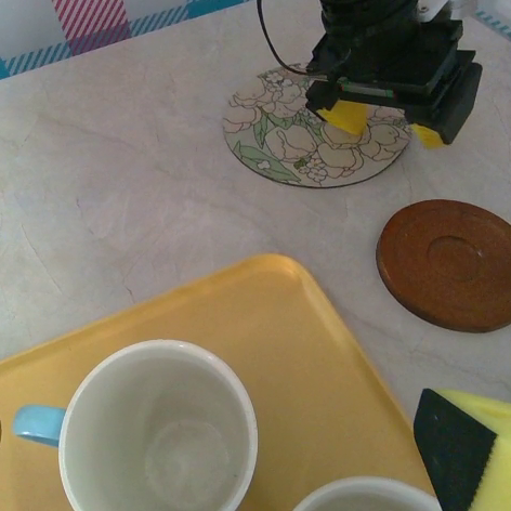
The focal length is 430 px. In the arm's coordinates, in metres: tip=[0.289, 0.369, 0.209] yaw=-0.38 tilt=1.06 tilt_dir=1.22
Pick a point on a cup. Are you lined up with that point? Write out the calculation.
Cup: pixel (157, 430)
Spot straight below the gripper: (222, 494)
Offset right in the image ≈ -0.039 m
Offset up in the image ≈ 0.035 m
Image right, in the arm's axes = (cos(yaw), sin(yaw)) = (cos(-0.38), sin(-0.38)) = (0.929, -0.371)
Image up, in the arm's axes = (-sin(yaw), cos(yaw)) = (0.371, 0.929)
Move = offset right × image right + offset up × image up = -0.039 × (0.929, -0.371) + 0.035 × (0.371, 0.929) = (-0.023, 0.047) m
Goal = tip + move = (0.289, 0.369) + (-0.023, 0.047) = (0.266, 0.416) m
Length of the move = √((-0.023)² + 0.047²) = 0.052 m
Lined up (within 0.02 m)? 0.052 ≥ 0.02, so no
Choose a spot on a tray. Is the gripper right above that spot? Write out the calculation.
Tray: pixel (292, 316)
Spot straight below the gripper: (222, 494)
Offset right in the image ≈ 0.054 m
Offset up in the image ≈ 0.112 m
Image right, in the arm's axes = (cos(yaw), sin(yaw)) = (cos(-0.38), sin(-0.38)) = (0.929, -0.371)
Image up, in the arm's axes = (-sin(yaw), cos(yaw)) = (0.371, 0.929)
Move = offset right × image right + offset up × image up = 0.054 × (0.929, -0.371) + 0.112 × (0.371, 0.929) = (0.092, 0.084) m
Goal = tip + move = (0.289, 0.369) + (0.092, 0.084) = (0.381, 0.453) m
Length of the move = √(0.092² + 0.084²) = 0.125 m
Lined up (within 0.02 m)? 0.125 ≥ 0.02, so no
